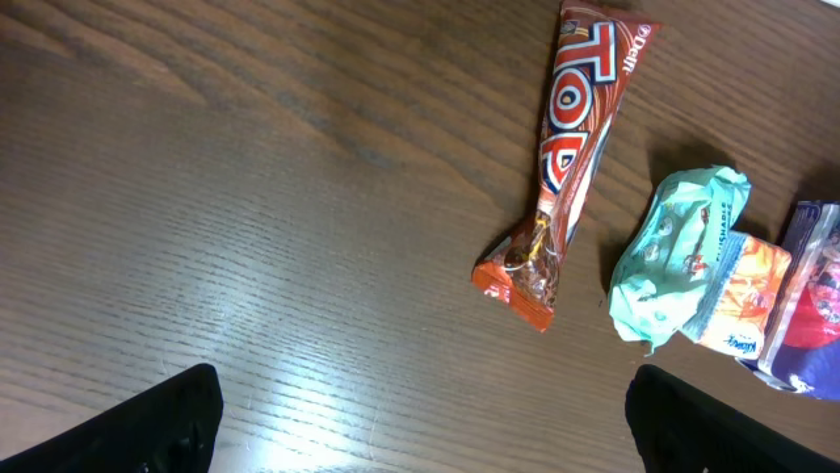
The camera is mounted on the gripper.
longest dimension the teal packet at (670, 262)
0.110 m.

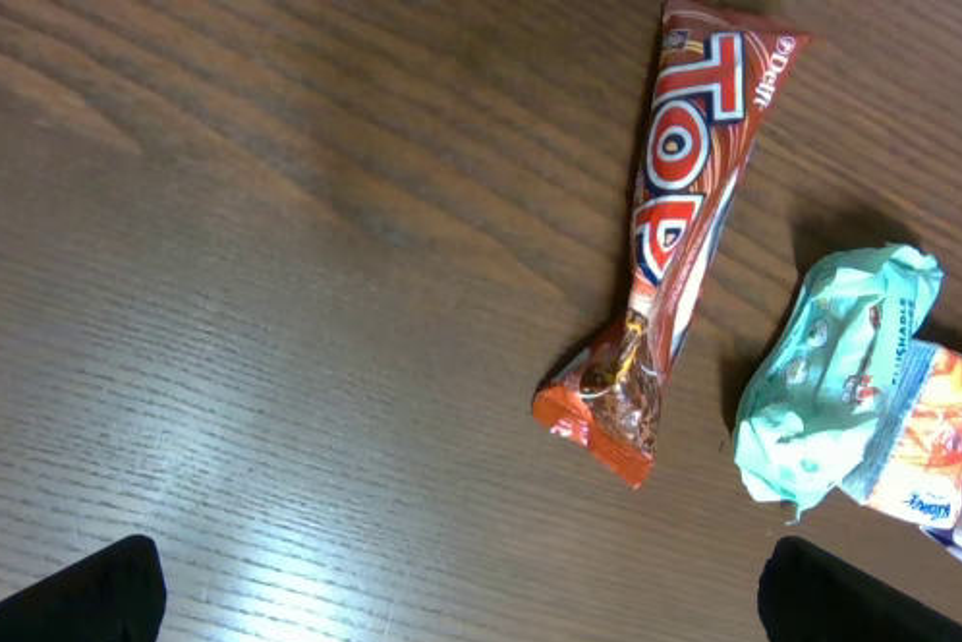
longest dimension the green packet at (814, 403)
0.108 m.

